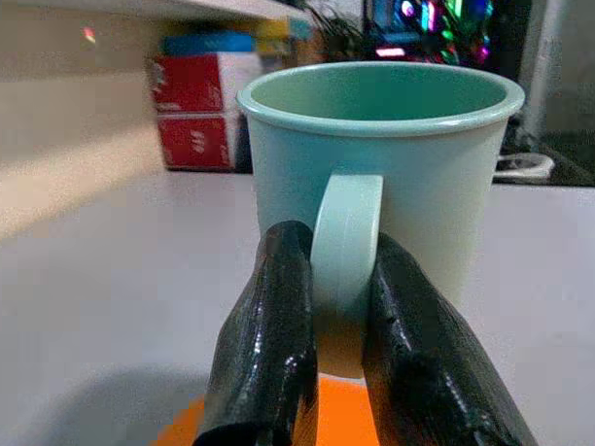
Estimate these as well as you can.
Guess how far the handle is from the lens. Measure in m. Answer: approximately 0.072 m
